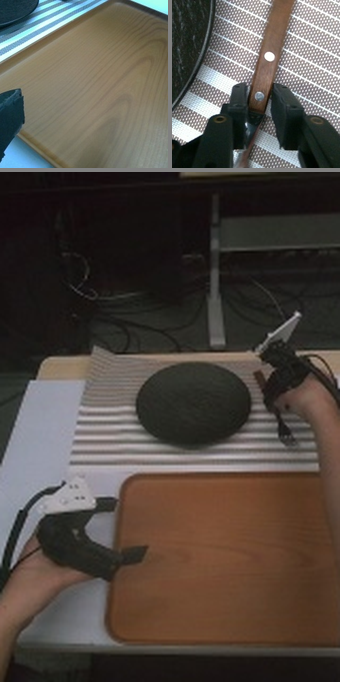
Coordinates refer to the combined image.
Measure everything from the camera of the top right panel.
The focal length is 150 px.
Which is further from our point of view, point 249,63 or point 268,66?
point 249,63

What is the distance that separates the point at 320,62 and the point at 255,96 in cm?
6.0

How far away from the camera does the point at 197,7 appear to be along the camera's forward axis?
0.308ft

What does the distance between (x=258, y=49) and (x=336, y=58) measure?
59mm

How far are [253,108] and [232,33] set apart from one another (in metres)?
0.061

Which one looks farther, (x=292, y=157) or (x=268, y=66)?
(x=292, y=157)

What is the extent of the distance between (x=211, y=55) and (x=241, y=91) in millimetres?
48

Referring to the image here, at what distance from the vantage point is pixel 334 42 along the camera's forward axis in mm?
119

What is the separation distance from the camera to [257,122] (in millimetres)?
90

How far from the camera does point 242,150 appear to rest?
0.302 ft

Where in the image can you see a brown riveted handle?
[268,59]

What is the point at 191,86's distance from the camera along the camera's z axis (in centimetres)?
11.2

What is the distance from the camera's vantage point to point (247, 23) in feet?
0.383

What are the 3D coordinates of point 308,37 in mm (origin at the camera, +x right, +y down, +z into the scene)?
(40, -35, 119)

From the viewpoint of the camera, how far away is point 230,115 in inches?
2.73

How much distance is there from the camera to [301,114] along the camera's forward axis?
0.233 feet

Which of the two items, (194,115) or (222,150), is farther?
(194,115)

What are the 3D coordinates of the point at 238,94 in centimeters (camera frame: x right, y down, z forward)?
(-1.0, 0.5, 8.1)
